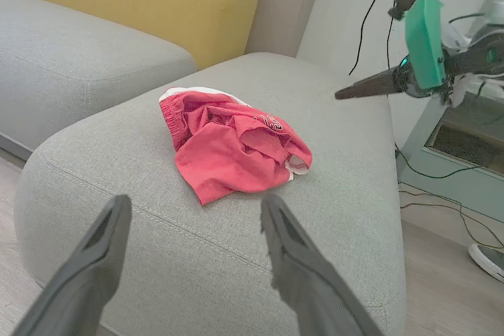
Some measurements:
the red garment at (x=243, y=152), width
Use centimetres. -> approx. 14.8cm
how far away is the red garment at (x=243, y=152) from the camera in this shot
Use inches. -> approx. 16.2in
